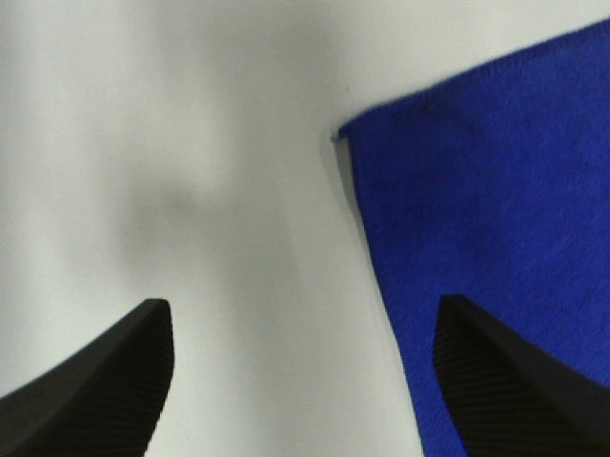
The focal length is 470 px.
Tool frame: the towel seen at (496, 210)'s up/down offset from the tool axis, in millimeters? Up 2mm.
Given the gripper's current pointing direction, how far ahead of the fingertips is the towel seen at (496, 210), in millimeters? 78mm.
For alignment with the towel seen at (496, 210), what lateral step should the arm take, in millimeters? Right 80mm.
